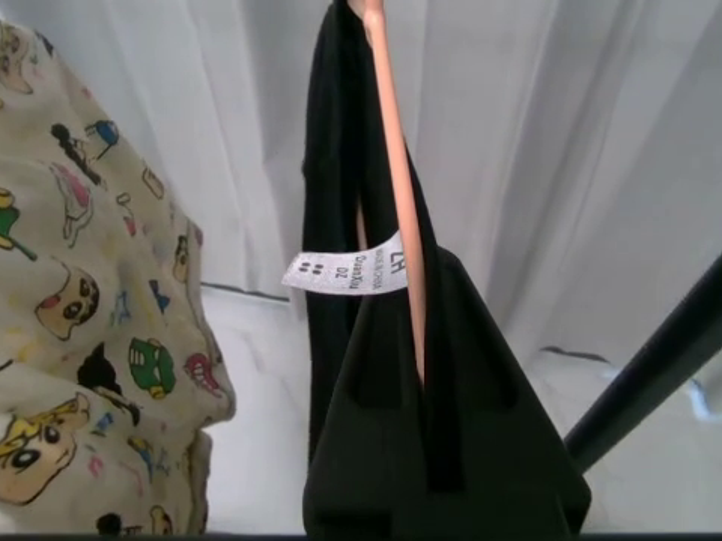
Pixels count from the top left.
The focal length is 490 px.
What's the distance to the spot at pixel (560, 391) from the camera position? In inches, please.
47.5 in
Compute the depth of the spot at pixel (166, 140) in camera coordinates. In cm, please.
101.5 cm
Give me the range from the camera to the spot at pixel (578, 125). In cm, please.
75.8 cm
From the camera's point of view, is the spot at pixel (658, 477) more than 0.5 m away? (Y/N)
Y
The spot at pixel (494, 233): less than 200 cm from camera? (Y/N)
Y
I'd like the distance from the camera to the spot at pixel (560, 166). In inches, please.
32.3 in
